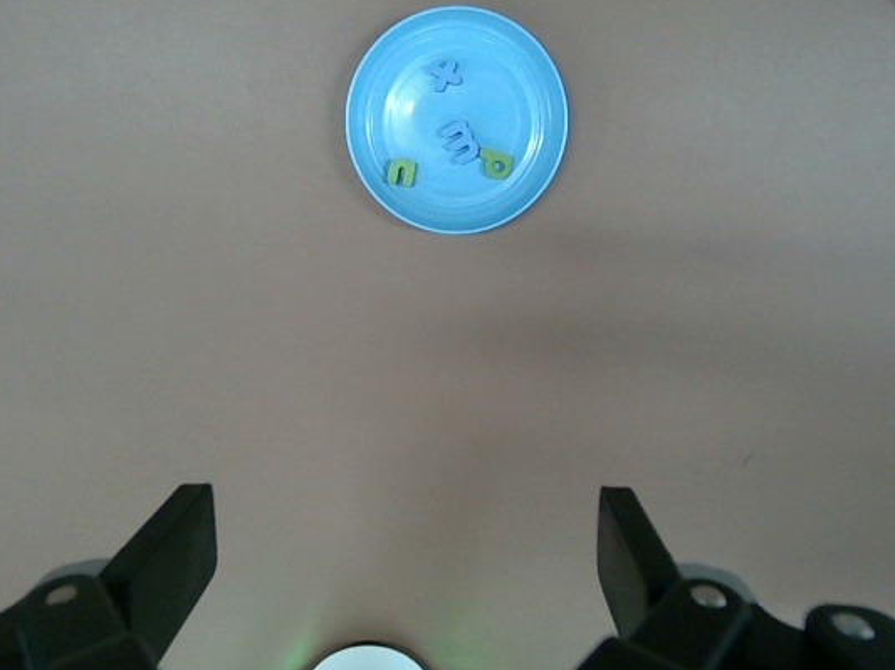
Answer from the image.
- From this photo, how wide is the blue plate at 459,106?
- ~19.8 centimeters.
